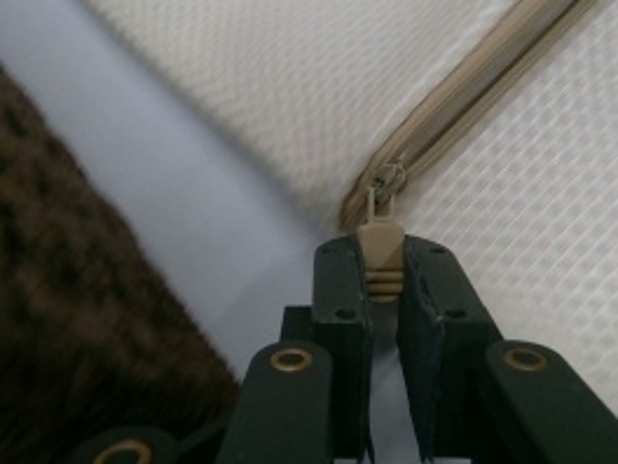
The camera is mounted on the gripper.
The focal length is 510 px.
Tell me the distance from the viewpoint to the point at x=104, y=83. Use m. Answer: 0.165 m
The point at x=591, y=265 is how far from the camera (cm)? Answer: 11.2 cm
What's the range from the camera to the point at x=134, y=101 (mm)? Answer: 160 mm
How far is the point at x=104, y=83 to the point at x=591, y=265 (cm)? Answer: 15.0 cm
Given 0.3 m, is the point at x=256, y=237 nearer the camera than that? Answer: yes
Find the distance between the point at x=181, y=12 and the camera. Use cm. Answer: 16.5 cm
